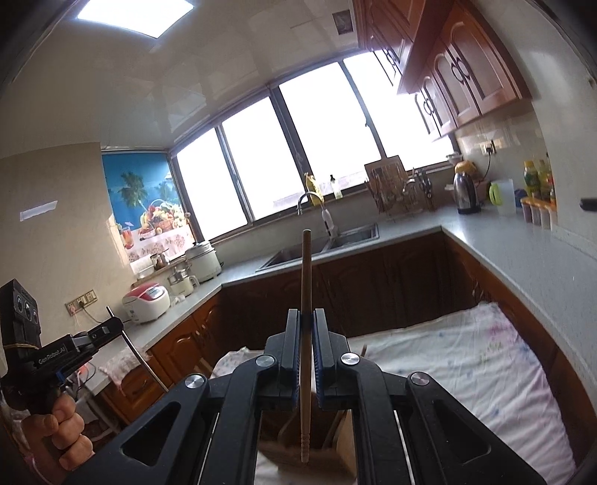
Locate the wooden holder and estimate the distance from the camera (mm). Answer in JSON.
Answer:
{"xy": [336, 448], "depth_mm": 186}

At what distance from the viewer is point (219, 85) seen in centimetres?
140.0

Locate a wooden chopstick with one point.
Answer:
(306, 269)

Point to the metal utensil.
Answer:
[138,354]

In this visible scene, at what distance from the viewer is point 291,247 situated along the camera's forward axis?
188.2cm

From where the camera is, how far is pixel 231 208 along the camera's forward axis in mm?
2142

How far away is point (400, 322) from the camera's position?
1288 mm

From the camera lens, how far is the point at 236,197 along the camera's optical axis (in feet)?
6.88

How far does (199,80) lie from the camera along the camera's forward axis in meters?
1.21

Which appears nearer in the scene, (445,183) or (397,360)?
(397,360)

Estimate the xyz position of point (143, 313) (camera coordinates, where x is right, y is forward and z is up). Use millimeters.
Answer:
(-972, 1126, -358)

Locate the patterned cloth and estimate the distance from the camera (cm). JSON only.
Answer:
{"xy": [466, 354], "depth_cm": 34.4}

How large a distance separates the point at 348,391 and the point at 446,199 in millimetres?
1729

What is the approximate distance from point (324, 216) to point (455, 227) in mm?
928

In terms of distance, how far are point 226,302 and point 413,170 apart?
1.60m

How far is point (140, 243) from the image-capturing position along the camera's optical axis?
5.220 feet

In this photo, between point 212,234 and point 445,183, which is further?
point 212,234

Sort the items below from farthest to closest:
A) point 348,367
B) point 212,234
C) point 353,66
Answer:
point 212,234, point 353,66, point 348,367

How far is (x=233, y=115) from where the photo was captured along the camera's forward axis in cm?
182.8

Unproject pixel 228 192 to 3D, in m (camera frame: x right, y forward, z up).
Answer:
(-0.720, 2.098, 0.612)

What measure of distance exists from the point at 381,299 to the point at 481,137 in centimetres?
131.2
